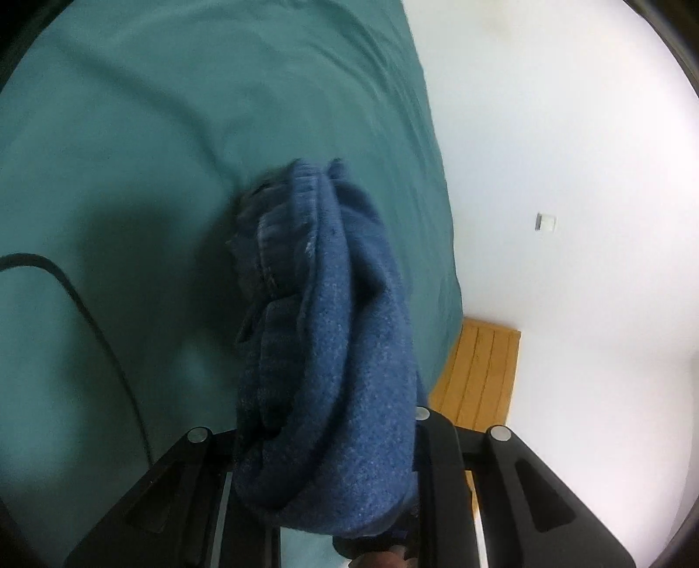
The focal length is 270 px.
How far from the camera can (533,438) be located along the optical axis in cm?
103.3

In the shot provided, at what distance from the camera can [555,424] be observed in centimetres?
101.9
